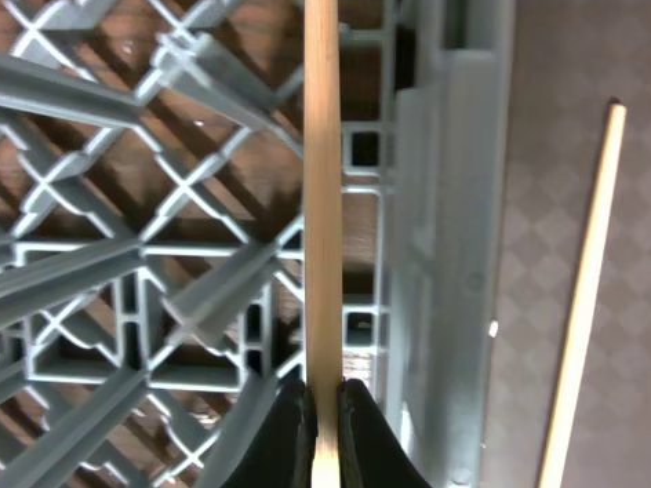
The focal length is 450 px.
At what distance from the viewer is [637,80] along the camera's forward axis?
16.2 cm

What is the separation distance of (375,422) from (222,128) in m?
0.13

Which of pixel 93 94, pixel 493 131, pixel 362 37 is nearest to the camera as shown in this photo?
pixel 493 131

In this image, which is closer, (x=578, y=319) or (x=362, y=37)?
(x=362, y=37)

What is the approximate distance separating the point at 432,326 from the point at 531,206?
0.11m

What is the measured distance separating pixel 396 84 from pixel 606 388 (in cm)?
14.6

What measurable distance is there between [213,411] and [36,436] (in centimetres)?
8.9

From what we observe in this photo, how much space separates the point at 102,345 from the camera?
17.5 cm

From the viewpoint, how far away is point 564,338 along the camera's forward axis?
0.18 metres

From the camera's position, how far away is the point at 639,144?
6.50 inches

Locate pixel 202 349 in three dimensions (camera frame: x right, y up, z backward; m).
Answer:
(-0.050, -0.043, -0.180)

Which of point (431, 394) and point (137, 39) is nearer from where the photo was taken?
point (431, 394)

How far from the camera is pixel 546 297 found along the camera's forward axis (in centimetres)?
17.6

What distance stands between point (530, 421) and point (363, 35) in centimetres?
16.5

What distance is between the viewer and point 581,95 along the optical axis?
0.16 m

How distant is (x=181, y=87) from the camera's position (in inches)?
3.42

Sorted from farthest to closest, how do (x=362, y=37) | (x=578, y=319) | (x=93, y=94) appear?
(x=578, y=319)
(x=362, y=37)
(x=93, y=94)

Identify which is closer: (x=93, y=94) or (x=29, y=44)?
(x=93, y=94)

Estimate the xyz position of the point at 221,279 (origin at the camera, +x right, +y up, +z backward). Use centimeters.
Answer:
(-2.6, -0.9, -11.3)

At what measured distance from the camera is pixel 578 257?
173mm

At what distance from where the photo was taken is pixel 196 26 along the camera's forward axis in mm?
159

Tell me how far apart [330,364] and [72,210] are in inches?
4.85

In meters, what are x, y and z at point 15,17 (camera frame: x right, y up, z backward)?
(-0.117, 0.086, -0.166)
